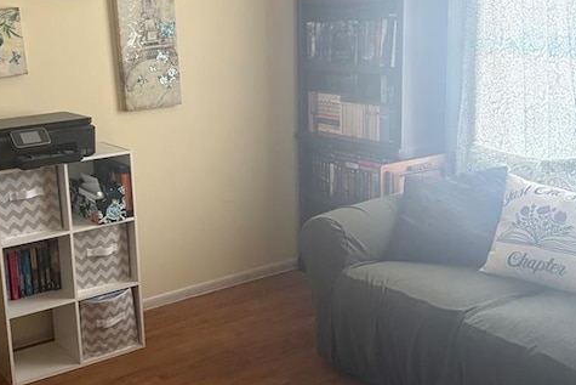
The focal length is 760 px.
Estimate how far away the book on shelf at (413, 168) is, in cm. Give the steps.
Opposite edges: (379, 180), (446, 167)
Actual size ~ 32.6 cm
Size in the image = sqrt((446 - 379)**2 + (180 - 167)**2) = 68 px
Distance from the camera = focal length * actual size / size in the image = 760 * 32.6 / 68 = 364.4 cm
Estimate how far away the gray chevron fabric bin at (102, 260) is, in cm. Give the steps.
Opposite edges: (102, 227), (102, 286)
Actual size ~ 25.5 cm
Size in the image = 286 - 227 = 59 px
Distance from the camera = focal length * actual size / size in the image = 760 * 25.5 / 59 = 328.5 cm
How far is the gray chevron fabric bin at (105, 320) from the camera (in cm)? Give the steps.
Opposite edges: (109, 292), (109, 355)
Actual size ~ 27.3 cm
Size in the image = 355 - 292 = 63 px
Distance from the camera = focal length * actual size / size in the image = 760 * 27.3 / 63 = 329.3 cm
